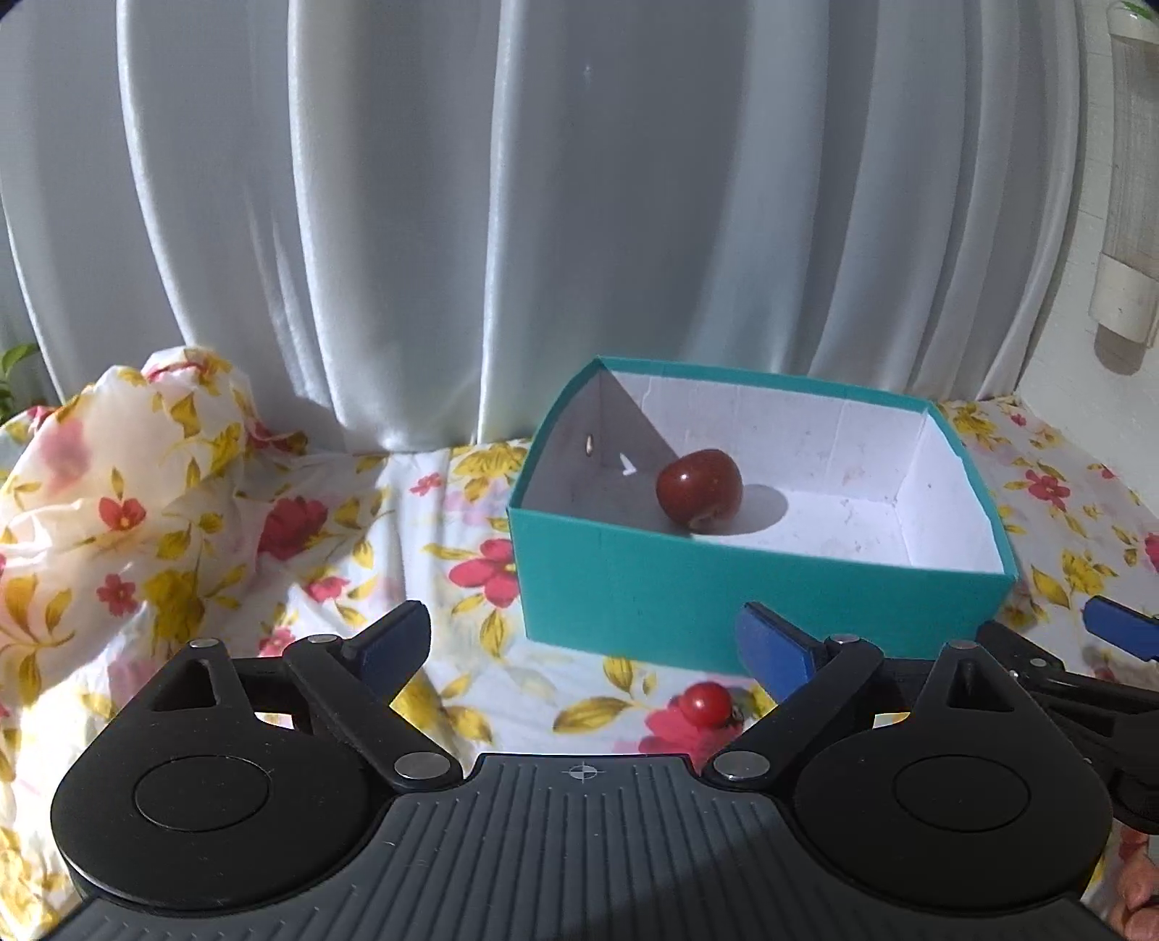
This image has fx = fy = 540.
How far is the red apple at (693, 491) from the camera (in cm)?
41.3
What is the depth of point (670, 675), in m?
0.314
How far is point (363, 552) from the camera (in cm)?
40.8
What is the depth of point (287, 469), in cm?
49.4
